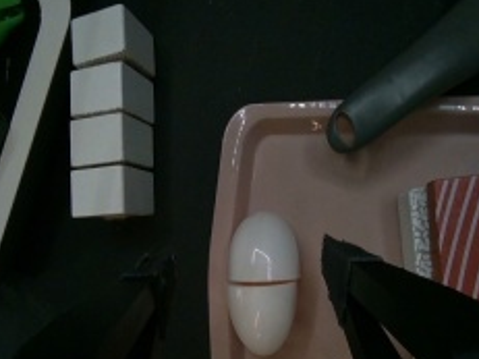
Teleop here, how wide is the egg at (264, 272) so I can set the jaws?
(a) 1.4 inches
(b) 0.9 inches
(a)

distance from camera to the egg at (264, 272)?
(a) 15.7 inches
(b) 6.3 inches
(c) 9.9 inches
(d) 25.0 inches
(b)

